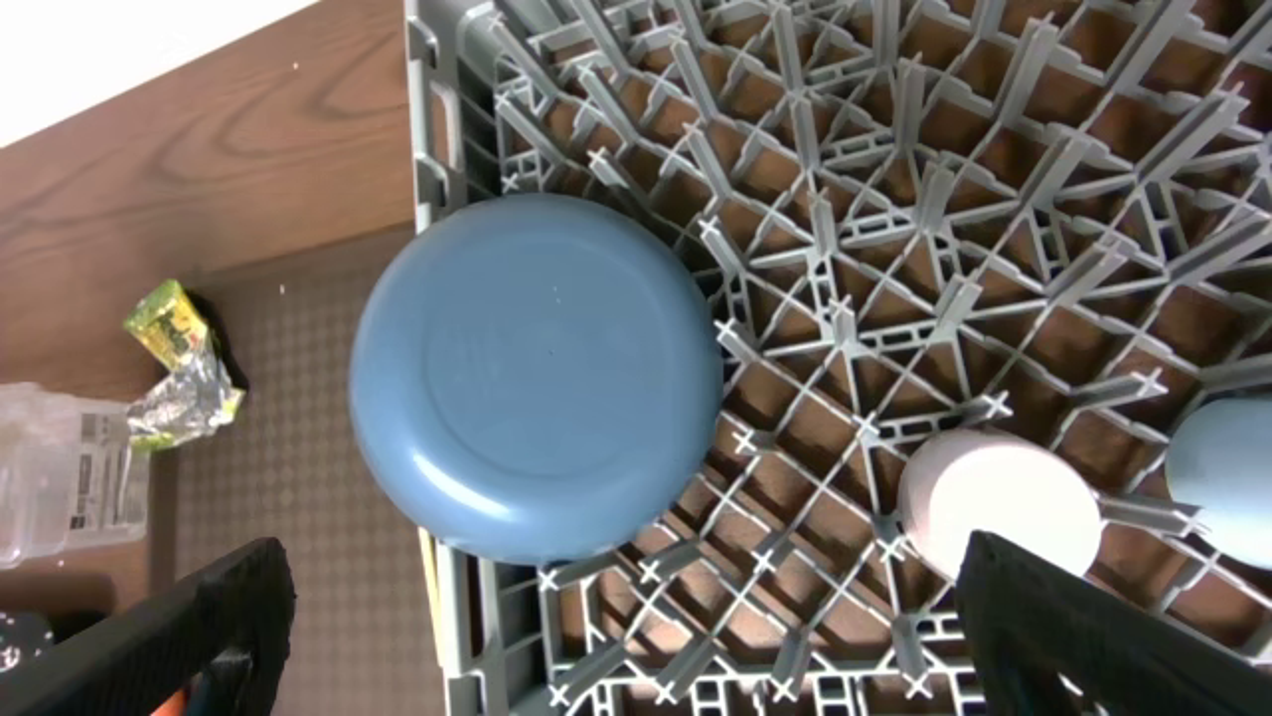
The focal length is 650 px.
* **width of the blue plate located at <537, 370> in scene:** 17.9 cm
* **lens-to-blue plate located at <537, 370> distance:** 30.5 cm
